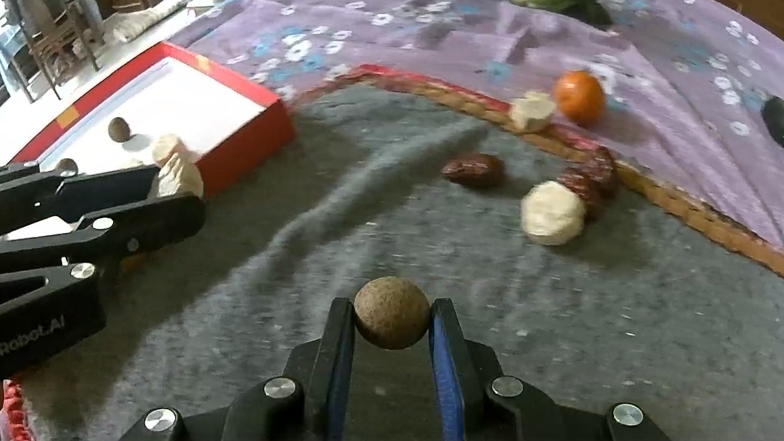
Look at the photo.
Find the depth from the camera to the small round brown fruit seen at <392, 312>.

Approx. 110 mm.

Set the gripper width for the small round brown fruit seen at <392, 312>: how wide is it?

Approx. 23 mm.

